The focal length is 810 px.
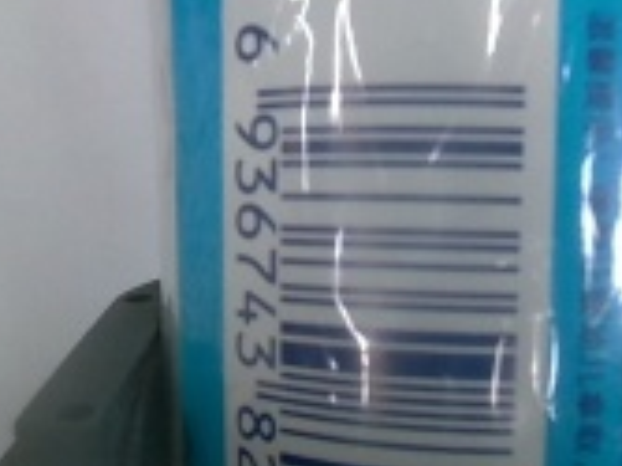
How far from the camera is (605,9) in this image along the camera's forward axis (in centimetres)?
6.3

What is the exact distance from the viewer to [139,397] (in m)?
0.079

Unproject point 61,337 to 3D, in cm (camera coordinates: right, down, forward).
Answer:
(-5.5, 2.3, 18.4)

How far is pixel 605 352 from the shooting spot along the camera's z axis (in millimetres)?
63

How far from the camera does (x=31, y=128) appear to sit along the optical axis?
0.184 metres

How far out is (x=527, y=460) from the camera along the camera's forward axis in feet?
0.205

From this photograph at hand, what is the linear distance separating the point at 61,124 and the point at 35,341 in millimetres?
48

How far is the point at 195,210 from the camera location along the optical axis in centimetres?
7.2

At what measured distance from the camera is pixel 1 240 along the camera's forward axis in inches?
7.28

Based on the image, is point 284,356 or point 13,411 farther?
point 13,411

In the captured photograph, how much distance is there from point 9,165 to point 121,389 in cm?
12.1

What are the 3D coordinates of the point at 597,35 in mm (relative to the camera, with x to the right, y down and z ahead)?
(23, -15, 63)

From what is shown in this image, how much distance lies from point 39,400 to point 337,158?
0.037 m

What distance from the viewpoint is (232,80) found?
0.226 feet

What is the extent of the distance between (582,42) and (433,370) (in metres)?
0.028

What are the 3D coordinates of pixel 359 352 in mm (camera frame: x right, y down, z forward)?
(4, 10, 64)

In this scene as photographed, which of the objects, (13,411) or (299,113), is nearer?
(299,113)

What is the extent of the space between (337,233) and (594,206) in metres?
0.021

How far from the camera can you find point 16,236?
0.605 feet

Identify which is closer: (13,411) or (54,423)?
(54,423)
